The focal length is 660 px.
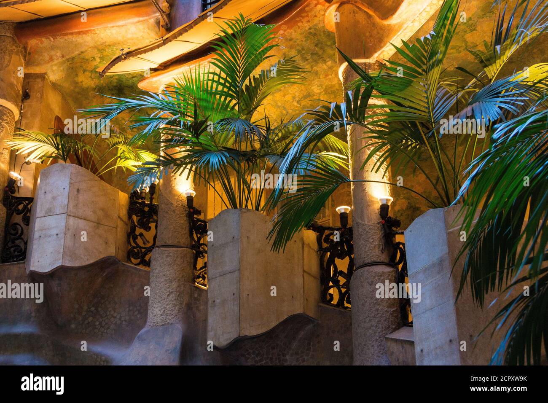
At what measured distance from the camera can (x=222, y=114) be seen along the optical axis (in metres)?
5.75

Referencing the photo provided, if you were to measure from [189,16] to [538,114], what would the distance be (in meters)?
6.56

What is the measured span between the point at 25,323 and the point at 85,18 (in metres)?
3.87

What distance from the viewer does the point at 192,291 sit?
6672mm

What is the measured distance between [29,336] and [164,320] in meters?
1.61

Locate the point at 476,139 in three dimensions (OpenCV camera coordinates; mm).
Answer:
(1243, -380, 4051)

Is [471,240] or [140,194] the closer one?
[471,240]

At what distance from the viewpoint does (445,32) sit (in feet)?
13.5

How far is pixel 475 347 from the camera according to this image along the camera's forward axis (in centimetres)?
351

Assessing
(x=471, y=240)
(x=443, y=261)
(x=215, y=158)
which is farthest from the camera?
(x=215, y=158)

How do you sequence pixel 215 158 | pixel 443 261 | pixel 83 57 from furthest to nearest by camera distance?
pixel 83 57, pixel 215 158, pixel 443 261

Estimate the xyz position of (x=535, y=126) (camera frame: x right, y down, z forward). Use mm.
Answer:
(1094, -315, 2756)

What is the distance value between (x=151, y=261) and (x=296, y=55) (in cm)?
333

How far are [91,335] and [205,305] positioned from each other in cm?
137

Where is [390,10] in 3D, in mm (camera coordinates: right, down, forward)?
(1115, -1829, 6301)

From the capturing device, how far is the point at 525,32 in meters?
3.98

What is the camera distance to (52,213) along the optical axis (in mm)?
6789

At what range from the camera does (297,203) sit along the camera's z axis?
423cm

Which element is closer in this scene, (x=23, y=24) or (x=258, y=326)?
(x=258, y=326)

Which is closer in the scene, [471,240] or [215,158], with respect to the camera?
[471,240]

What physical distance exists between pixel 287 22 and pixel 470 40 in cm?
240

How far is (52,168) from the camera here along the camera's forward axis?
7.02 m

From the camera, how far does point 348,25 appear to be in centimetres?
632
